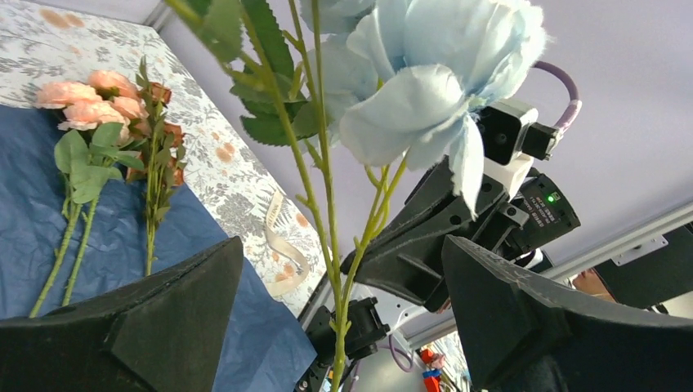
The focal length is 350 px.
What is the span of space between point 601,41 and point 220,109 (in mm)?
806

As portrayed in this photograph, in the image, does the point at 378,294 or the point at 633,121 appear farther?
the point at 633,121

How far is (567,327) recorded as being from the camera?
0.066 metres

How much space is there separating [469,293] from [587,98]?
2.333 feet

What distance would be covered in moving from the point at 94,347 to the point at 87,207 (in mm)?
475

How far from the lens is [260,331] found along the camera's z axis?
0.531 metres

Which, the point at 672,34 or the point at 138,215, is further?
the point at 672,34

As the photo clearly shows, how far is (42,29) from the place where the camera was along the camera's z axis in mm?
563

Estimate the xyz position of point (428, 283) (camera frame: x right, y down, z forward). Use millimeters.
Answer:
(55, 58, 242)

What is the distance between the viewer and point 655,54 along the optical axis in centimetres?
60.7

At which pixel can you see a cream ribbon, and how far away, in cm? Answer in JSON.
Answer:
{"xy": [281, 240], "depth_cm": 72.9}

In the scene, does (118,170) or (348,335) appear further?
(348,335)

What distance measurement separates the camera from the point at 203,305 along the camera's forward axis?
108 mm

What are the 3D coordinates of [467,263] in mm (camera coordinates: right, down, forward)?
(41, 22, 120)

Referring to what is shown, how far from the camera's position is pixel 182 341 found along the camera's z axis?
3.76 inches

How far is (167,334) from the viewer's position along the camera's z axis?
0.288 feet

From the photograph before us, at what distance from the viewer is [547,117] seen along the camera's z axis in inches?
26.61

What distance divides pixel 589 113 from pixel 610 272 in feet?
1.636
